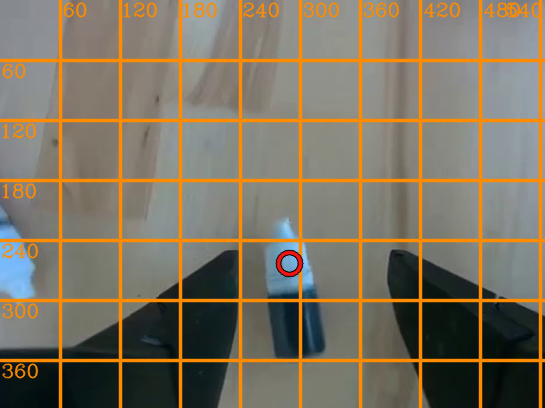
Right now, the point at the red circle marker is 2.4 centimeters from the gripper tips.
